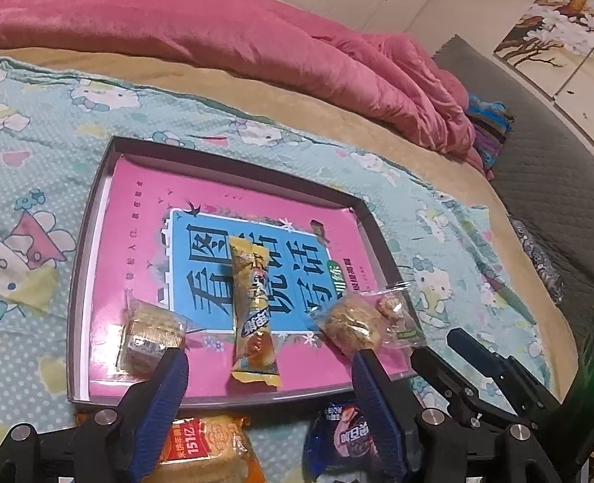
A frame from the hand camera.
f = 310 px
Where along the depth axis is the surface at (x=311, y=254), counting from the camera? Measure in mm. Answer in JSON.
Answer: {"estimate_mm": 325}
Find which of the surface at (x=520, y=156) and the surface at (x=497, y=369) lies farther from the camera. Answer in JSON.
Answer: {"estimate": "surface at (x=520, y=156)"}
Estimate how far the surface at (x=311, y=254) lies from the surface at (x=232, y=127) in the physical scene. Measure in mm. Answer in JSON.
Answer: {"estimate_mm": 215}
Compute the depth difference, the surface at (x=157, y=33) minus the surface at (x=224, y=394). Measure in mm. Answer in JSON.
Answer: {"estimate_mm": 230}
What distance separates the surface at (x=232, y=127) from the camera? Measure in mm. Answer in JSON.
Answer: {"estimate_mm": 409}
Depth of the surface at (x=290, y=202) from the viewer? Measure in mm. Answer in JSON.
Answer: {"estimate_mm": 361}
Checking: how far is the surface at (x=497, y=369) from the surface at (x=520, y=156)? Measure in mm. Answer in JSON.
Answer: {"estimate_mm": 1622}
